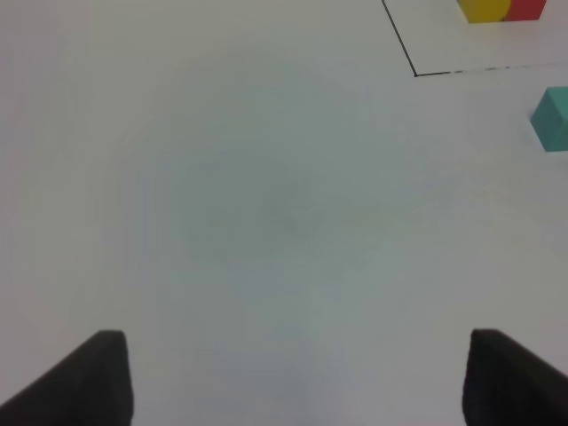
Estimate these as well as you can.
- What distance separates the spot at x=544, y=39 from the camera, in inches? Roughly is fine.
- It's 22 in away.
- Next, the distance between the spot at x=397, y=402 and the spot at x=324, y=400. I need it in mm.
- 45 mm or so.
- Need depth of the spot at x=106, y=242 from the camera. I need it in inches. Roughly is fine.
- The camera is 16 in from the spot at x=106, y=242.
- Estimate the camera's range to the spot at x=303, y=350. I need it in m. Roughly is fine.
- The camera is 0.35 m from the spot at x=303, y=350.
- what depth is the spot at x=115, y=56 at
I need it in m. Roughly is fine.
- Roughly 0.53 m.
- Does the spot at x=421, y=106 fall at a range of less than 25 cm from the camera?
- no
